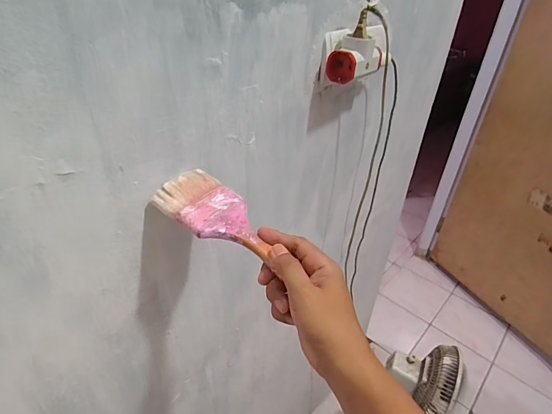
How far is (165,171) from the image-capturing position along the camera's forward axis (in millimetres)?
403

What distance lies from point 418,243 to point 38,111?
236.4 centimetres

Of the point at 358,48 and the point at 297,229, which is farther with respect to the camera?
the point at 297,229

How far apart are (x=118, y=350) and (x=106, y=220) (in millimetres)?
199

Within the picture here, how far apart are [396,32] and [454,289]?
1792mm

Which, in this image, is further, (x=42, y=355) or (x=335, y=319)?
(x=42, y=355)

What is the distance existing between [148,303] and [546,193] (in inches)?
68.14

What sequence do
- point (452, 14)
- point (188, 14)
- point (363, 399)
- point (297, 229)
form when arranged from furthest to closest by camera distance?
1. point (452, 14)
2. point (297, 229)
3. point (188, 14)
4. point (363, 399)

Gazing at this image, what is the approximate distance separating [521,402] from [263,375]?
133.7cm

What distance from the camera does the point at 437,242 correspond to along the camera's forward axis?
217.4 centimetres

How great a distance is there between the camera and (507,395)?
153.6cm

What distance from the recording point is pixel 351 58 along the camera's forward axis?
51.0 centimetres

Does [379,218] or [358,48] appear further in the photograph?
[379,218]

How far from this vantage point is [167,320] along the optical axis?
0.52 metres

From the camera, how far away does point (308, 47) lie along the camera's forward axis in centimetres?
50.4

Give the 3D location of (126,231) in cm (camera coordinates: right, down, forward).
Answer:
(-16.8, 2.8, 39.4)

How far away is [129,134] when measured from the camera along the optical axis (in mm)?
353

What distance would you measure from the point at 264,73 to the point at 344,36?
16.1cm

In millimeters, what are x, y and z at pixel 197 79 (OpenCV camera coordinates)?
(-86, -140, 386)

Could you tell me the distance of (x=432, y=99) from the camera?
3.268 feet

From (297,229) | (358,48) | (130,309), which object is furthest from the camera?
(297,229)

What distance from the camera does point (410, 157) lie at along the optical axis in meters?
1.05

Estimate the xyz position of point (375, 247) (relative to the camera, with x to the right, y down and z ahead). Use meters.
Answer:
(0.350, 0.143, 1.235)
